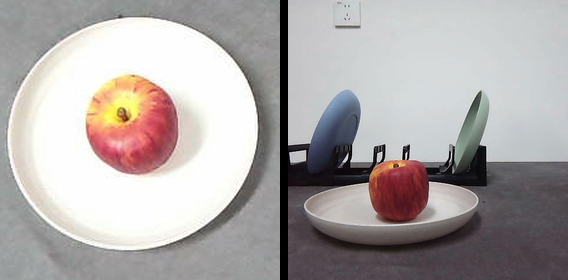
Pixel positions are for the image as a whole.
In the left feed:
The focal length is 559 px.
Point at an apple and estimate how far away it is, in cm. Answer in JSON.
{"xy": [132, 124], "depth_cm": 40.7}
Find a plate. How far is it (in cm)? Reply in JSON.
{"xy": [209, 168], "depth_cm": 44.8}
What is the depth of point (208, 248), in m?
0.441
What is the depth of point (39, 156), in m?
0.463
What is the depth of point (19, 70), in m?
0.496
